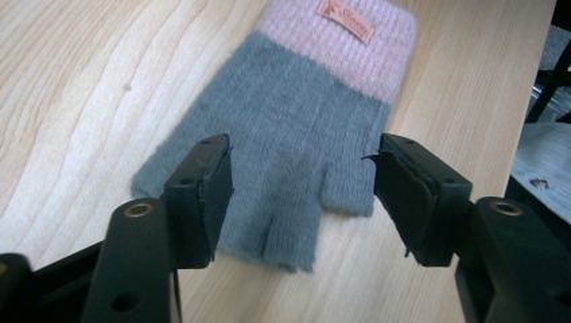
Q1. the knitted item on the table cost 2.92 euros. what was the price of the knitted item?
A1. 2.92 euros

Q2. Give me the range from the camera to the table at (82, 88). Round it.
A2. 16 cm

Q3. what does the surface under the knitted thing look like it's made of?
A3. light wood

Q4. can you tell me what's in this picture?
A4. a grey and pink knitted item, seemingly a fingerless glove, lies on a light wooden table between two black gripper fingers.

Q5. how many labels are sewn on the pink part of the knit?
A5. there is one label.

